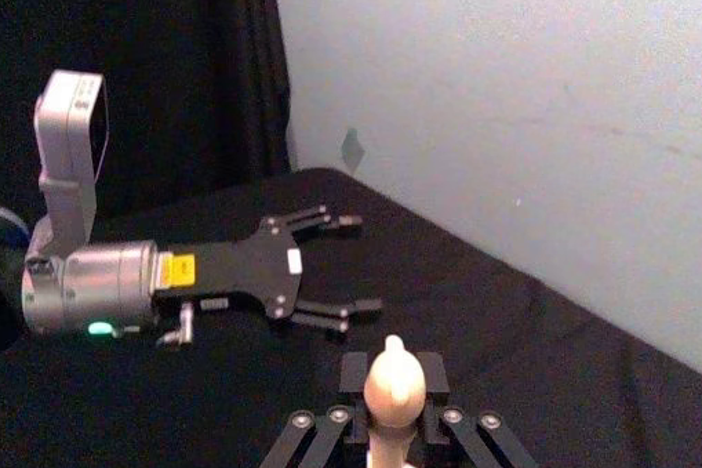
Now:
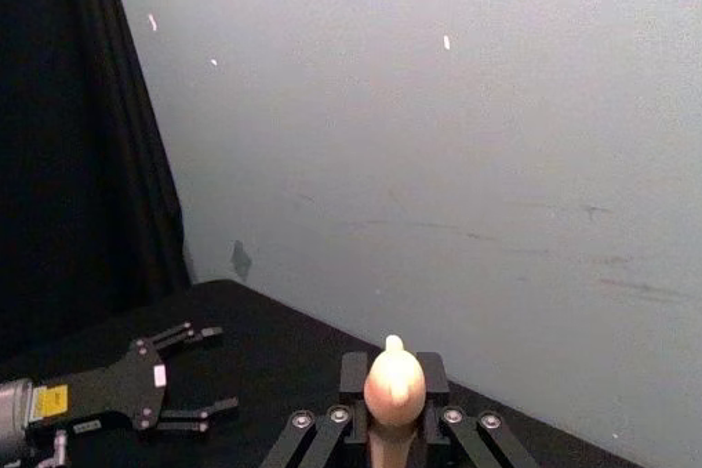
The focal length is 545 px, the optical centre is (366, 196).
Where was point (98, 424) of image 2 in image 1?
[226, 303]
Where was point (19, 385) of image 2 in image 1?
[146, 247]
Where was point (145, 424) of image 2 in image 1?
[279, 313]
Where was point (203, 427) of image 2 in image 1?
[343, 327]
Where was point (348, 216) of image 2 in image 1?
[497, 111]
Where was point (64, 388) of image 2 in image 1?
[190, 258]
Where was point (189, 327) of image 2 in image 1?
[325, 212]
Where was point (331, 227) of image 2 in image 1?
[472, 122]
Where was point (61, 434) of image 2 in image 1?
[187, 307]
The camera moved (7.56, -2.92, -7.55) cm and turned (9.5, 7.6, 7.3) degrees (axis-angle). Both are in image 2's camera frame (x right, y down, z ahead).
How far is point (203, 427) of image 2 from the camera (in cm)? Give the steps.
Same point in image 1: (343, 327)
Lens distortion: small
Corrected for the turn = (343, 327) rotated by (-9.5, -7.6, -7.3) degrees = (291, 437)
Disparity in x = 291 − 203 = 88 px
Pixels from centre = 291 − 366 = -75 px
Depth = (focal length × move right − pixels from centre × move ahead) ÷ disparity = (545 × 7.56 − (-75) × (-7.55)) ÷ 88 = (4120.2 − 566.25) ÷ 88 = 3553.95 ÷ 88 = 40.4 cm
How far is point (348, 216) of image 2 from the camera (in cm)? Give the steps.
Same point in image 1: (497, 111)
Lens distortion: small
Corrected for the turn = (497, 111) rotated by (-9.5, -7.6, -7.3) degrees = (416, 192)
Disparity in x = 416 − 348 = 68 px
Pixels from centre = 416 − 366 = 50 px
Depth = (focal length × move right − pixels from centre × move ahead) ÷ disparity = (545 × 7.56 − 50 × (-7.55)) ÷ 68 = (4120.2 − (-377.5)) ÷ 68 = 4497.7 ÷ 68 = 66.1 cm
